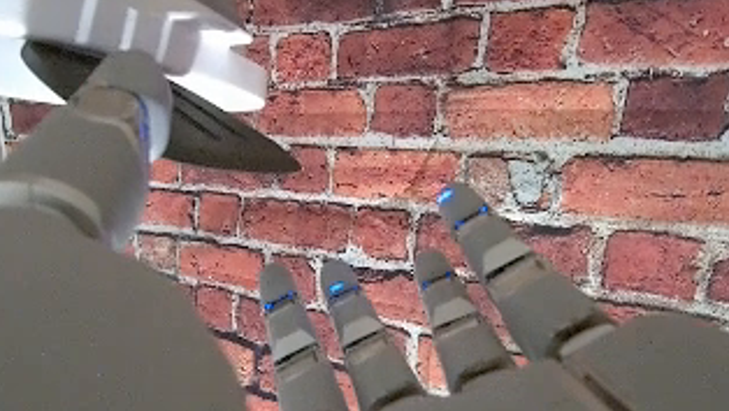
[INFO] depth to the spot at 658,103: 56.2cm
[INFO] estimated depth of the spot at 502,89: 61.6cm
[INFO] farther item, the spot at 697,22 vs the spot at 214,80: the spot at 697,22
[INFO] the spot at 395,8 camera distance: 67.5cm
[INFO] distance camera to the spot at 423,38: 66.0cm
